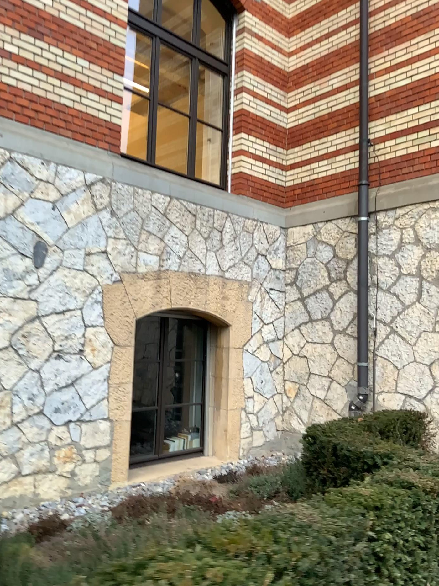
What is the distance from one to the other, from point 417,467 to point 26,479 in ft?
9.99

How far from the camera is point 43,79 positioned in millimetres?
4351

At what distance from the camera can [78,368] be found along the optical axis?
4372 mm

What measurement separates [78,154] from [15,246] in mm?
1063

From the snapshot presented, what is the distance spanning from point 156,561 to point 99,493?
3269mm

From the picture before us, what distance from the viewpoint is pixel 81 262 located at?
443 cm

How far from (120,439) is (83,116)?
301 cm

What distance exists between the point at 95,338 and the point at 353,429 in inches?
94.5

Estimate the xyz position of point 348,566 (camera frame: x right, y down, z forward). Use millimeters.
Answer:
(429, 904, 1660)

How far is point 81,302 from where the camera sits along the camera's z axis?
441cm

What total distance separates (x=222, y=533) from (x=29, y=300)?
10.1 ft

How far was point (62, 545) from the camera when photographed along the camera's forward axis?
117 inches

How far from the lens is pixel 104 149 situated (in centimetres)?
473

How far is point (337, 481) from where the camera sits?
121 inches

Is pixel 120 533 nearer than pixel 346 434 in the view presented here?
Yes

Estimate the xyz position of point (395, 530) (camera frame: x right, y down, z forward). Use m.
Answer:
(0.67, 0.90, 1.90)

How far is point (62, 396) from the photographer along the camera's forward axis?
425 centimetres

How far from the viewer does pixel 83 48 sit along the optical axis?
15.4 feet

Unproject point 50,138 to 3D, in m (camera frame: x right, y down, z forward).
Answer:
(-1.48, -1.36, 4.34)
